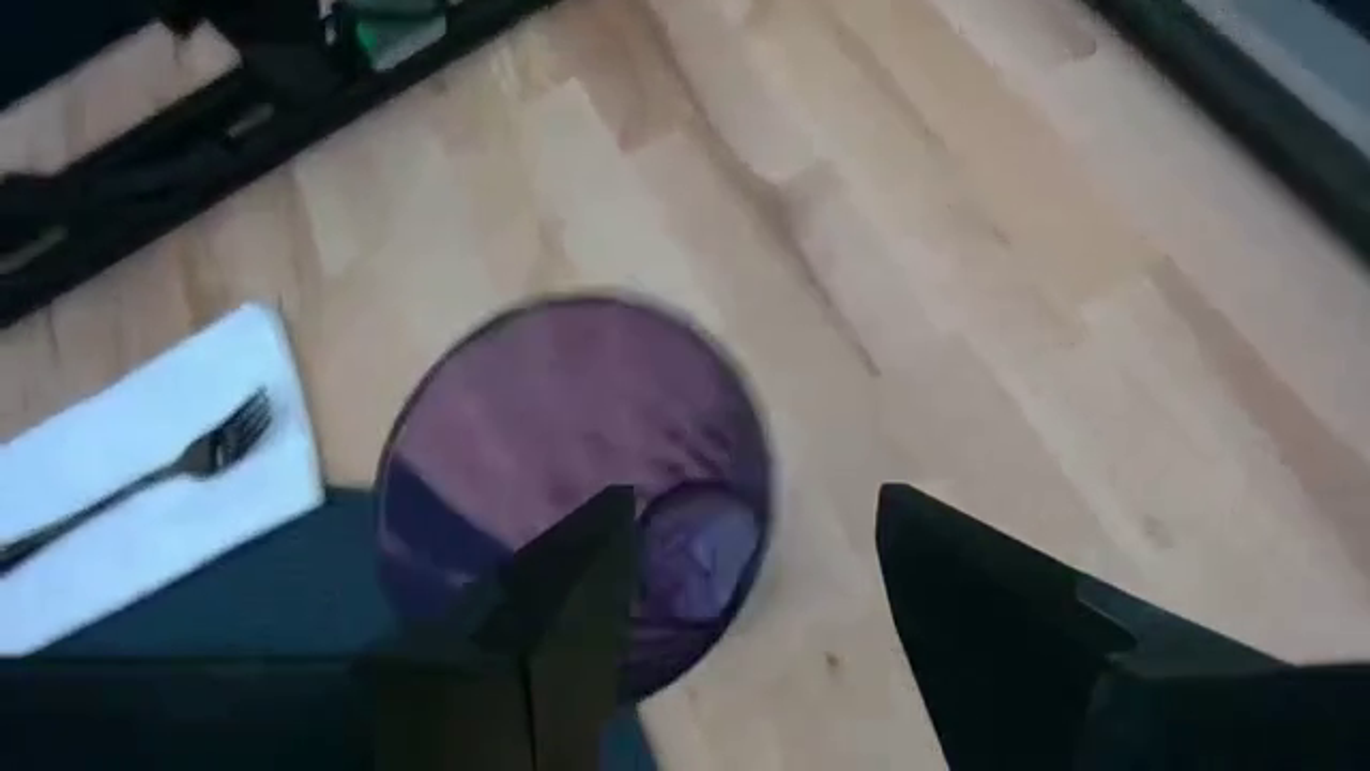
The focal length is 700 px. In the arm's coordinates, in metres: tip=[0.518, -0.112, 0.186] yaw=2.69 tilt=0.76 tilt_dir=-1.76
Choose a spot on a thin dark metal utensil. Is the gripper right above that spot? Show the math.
Thin dark metal utensil: at (221, 448)
Where the gripper would land: (827, 599)
Offset right in the image ≈ -0.306 m
Offset up in the image ≈ 0.079 m
Image right, in the arm's axes = (cos(yaw), sin(yaw)) = (cos(2.69), sin(2.69)) = (-0.900, 0.436)
Image up, in the arm's axes = (-sin(yaw), cos(yaw)) = (-0.436, -0.900)
Move = offset right * image right + offset up * image up = -0.306 * (-0.900, 0.436) + 0.079 * (-0.436, -0.900) = (0.241, -0.205) m
Target = tip + move = (0.518, -0.112) + (0.241, -0.205) = (0.759, -0.317) m
Length of the move = sqrt(0.241^2 + (-0.205)^2) = 0.316 m
Lined up (within 0.02 m)? 0.316 >= 0.02, so no
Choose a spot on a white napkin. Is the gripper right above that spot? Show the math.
White napkin: at (125, 431)
Where the gripper would land: (827, 599)
Offset right in the image ≈ -0.375 m
Offset up in the image ≈ 0.094 m
Image right, in the arm's axes = (cos(yaw), sin(yaw)) = (cos(2.69), sin(2.69)) = (-0.900, 0.436)
Image up, in the arm's axes = (-sin(yaw), cos(yaw)) = (-0.436, -0.900)
Move = offset right * image right + offset up * image up = -0.375 * (-0.900, 0.436) + 0.094 * (-0.436, -0.900) = (0.297, -0.248) m
Target = tip + move = (0.518, -0.112) + (0.297, -0.248) = (0.815, -0.360) m
Length of the move = sqrt(0.297^2 + (-0.248)^2) = 0.387 m
Lined up (within 0.02 m)? 0.387 >= 0.02, so no
